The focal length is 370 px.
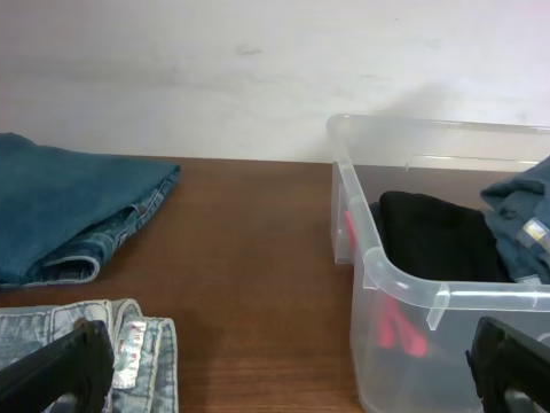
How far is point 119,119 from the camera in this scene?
0.597m

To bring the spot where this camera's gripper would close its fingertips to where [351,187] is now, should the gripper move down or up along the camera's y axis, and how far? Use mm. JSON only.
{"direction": "up", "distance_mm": 47}

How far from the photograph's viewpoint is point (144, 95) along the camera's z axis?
1.898 feet

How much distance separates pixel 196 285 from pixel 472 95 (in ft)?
1.668

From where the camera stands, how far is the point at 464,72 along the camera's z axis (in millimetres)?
555

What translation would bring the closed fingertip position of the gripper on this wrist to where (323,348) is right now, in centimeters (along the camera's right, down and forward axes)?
(3.5, 8.1, 20.5)

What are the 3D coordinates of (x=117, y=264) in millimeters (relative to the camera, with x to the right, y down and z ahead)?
(-157, 58, 380)

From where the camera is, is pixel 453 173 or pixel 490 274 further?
pixel 453 173

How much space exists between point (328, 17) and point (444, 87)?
0.690 ft

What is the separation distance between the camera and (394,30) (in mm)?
529

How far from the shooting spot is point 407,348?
0.202m

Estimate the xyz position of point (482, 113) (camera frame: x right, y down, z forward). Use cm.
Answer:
(33.9, -15.2, 58.4)

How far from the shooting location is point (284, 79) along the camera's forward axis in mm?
564

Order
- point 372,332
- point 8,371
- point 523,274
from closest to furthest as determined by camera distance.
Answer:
point 8,371, point 372,332, point 523,274

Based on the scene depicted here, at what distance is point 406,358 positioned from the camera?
20.7 cm

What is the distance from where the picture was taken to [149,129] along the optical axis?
60.3cm

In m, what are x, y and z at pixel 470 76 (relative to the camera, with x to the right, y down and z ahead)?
(0.303, -0.202, 0.557)

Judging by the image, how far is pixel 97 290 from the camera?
1.138ft

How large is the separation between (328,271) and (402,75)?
0.349 meters

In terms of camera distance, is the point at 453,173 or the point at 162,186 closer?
the point at 453,173

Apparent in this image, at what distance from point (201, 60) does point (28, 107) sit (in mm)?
280

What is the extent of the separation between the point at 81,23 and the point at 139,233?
1.070 ft

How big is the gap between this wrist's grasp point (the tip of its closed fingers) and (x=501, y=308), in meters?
0.127

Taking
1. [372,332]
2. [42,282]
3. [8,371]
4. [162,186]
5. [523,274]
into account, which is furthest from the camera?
[162,186]

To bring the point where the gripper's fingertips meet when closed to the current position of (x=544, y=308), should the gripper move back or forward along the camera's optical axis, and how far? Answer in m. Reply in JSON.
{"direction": "forward", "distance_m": 0.072}

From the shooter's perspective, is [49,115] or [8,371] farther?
[49,115]

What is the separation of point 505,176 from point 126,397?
43.5cm
